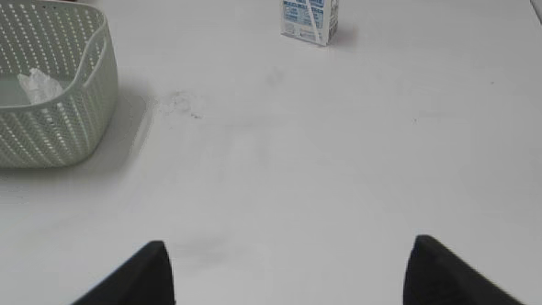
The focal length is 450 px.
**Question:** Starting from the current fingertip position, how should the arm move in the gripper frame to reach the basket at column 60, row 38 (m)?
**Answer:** 0.22 meters to the left, then 0.02 meters up, then 0.36 meters forward

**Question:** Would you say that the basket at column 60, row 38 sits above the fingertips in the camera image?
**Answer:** yes

